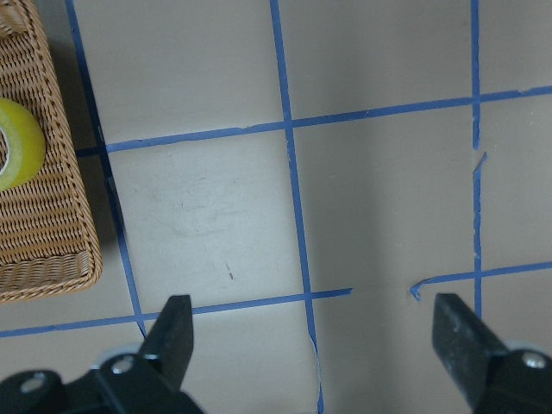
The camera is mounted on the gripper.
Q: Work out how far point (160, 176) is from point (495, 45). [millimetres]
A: 450 millimetres
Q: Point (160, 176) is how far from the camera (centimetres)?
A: 52.3 centimetres
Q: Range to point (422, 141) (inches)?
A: 20.5 inches
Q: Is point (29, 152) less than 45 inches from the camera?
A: yep
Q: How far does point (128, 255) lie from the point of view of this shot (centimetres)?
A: 54.7 centimetres
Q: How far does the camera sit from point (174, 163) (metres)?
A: 0.520 metres
